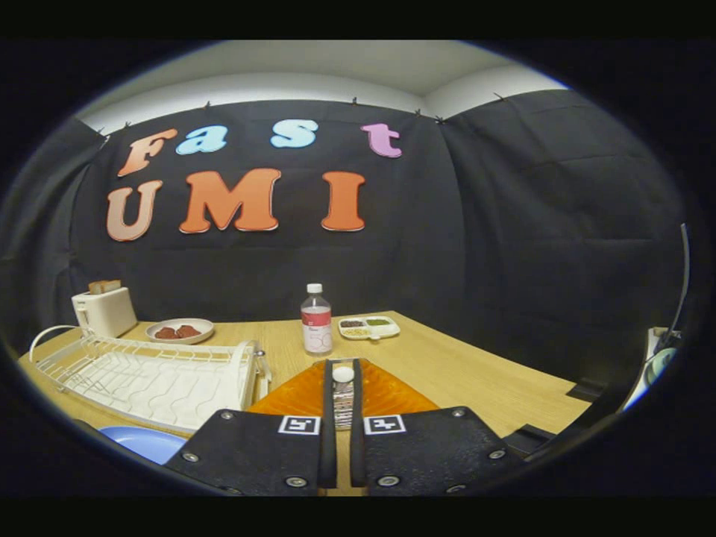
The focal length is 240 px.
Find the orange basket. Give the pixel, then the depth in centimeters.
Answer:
[388,394], 9.4 centimeters

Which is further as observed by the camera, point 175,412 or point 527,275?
point 527,275

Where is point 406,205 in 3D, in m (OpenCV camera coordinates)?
(0.181, -0.266, 0.865)

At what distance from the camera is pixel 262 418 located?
6.5cm

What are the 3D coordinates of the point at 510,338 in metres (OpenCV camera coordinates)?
(0.579, 0.289, 0.750)

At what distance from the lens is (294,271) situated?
0.751m

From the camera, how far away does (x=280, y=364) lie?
0.433m

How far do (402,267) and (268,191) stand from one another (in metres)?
0.547

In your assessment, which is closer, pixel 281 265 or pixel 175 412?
pixel 175 412

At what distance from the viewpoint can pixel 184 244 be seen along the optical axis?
63.2 cm

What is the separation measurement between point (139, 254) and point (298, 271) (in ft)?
1.871

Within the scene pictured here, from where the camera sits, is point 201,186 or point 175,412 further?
point 201,186

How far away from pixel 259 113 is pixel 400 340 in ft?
3.225

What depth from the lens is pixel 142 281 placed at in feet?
1.907

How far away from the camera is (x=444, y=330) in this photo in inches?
37.12

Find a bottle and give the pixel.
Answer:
(342, 403)

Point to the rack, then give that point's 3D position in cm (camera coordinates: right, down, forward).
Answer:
[149,377], at (-35.7, 21.6, 26.5)

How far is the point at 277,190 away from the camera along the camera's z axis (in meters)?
0.720

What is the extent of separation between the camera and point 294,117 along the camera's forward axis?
2.364 ft

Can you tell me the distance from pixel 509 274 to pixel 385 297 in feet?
1.552
